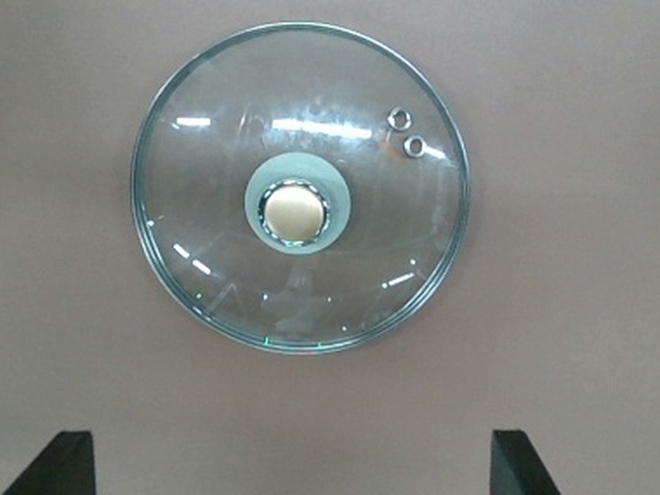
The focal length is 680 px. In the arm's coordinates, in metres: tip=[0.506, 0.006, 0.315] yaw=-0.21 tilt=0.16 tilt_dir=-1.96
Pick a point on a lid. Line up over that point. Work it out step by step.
Lid: at (296, 214)
Going straight down, the gripper lands at: (333, 181)
Error right in the image ≈ -0.023 m
Error up in the image ≈ -0.016 m
Image right, in the arm's axes = (cos(yaw), sin(yaw)) = (cos(-0.21), sin(-0.21)) = (0.978, -0.208)
Image up, in the arm's axes = (-sin(yaw), cos(yaw)) = (0.208, 0.978)
Move = error right · image right + error up · image up = -0.023 · (0.978, -0.208) + (-0.016) · (0.208, 0.978) = (-0.026, -0.011) m
New position = tip + move = (0.506, 0.006) + (-0.026, -0.011) = (0.480, -0.005) m
Distance to move = √((-0.026)² + (-0.011)²) = 0.028 m
Lined up to begin with (within 0.02 m)? 0.028 ≥ 0.02, so no
